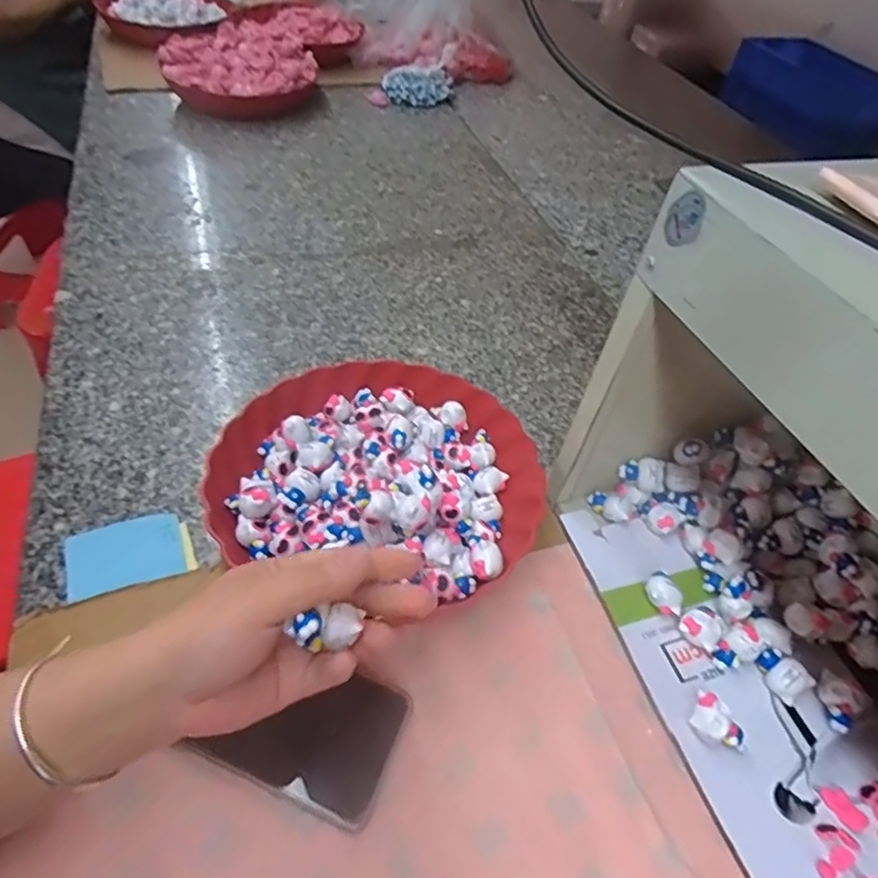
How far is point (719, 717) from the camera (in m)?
0.368
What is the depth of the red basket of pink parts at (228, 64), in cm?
102.7
